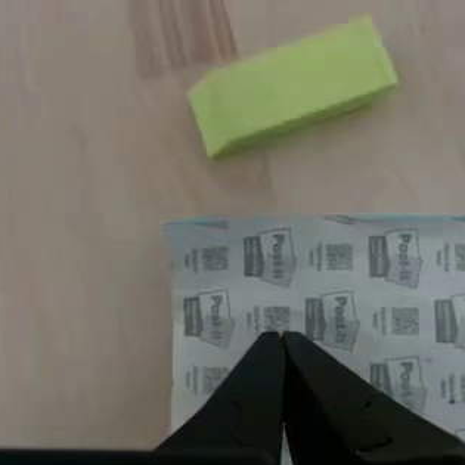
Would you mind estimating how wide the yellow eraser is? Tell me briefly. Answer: 21 millimetres or so.
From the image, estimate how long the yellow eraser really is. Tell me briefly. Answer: Approximately 51 millimetres.
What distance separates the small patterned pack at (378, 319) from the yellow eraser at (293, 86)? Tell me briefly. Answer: Somewhere around 62 millimetres.
